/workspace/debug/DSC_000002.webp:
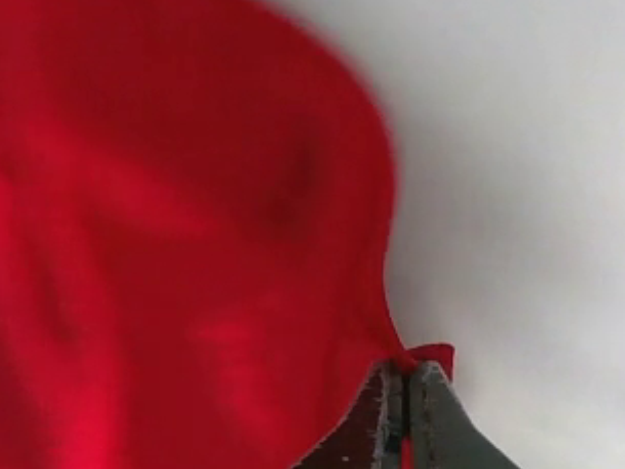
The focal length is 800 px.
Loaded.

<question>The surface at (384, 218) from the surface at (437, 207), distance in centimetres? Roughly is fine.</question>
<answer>About 1 cm, straight-line.</answer>
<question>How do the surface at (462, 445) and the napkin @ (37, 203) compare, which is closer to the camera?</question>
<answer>Going with the surface at (462, 445).</answer>
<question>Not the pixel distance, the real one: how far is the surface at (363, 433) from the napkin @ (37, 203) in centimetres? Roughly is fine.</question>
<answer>roughly 10 cm</answer>
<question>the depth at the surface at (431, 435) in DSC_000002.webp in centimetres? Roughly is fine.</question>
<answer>I'd say 10 cm.</answer>
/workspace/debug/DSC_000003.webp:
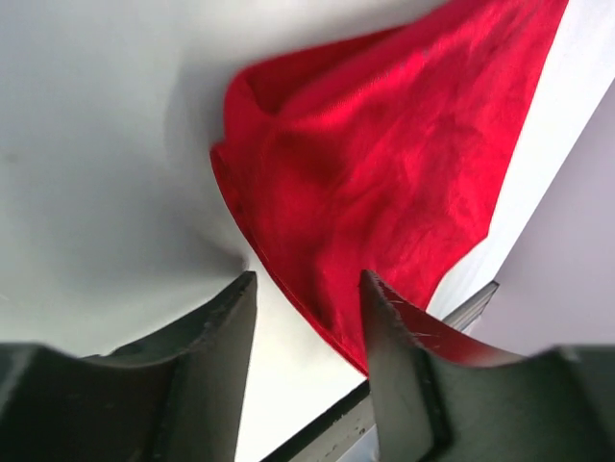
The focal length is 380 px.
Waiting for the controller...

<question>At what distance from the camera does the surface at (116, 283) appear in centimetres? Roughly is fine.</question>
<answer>Looks like 11 cm.</answer>
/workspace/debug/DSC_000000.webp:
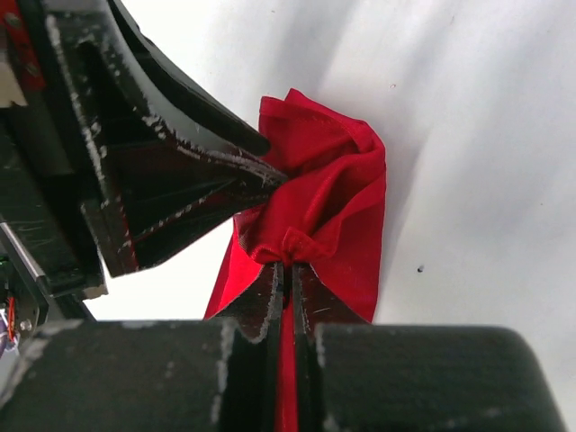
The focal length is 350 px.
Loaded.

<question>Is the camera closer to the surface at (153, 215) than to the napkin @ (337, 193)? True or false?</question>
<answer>True</answer>
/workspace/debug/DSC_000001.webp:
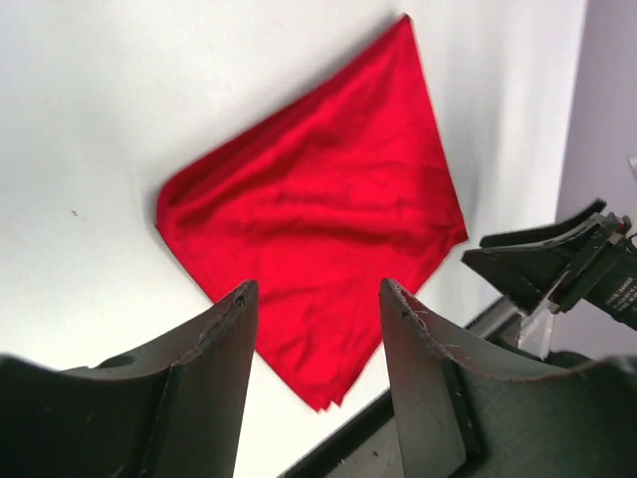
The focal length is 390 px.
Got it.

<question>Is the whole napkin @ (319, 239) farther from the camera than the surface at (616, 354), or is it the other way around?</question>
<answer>Farther: the surface at (616, 354)</answer>
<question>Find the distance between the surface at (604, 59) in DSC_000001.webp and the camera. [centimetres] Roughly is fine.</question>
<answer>61 cm.</answer>
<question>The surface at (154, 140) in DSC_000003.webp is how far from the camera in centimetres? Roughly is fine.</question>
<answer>About 10 cm.</answer>
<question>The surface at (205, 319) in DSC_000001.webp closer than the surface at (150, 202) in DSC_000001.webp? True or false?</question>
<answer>True</answer>
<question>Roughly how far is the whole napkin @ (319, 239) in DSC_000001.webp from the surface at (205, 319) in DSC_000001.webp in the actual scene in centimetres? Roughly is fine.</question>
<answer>About 19 cm, straight-line.</answer>
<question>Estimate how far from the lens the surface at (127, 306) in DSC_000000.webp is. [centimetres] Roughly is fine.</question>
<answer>Close to 31 cm.</answer>
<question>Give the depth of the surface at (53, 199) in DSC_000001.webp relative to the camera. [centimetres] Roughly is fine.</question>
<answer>The surface at (53, 199) in DSC_000001.webp sits about 17 cm away.</answer>
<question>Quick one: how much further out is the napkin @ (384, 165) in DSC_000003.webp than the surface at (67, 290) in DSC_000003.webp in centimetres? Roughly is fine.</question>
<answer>7 cm, approximately.</answer>
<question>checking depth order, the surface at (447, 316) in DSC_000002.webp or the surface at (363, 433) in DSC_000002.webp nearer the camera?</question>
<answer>The surface at (363, 433) in DSC_000002.webp is nearer.</answer>
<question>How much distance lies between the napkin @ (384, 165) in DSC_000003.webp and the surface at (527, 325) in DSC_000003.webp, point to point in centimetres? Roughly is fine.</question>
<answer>~72 cm</answer>
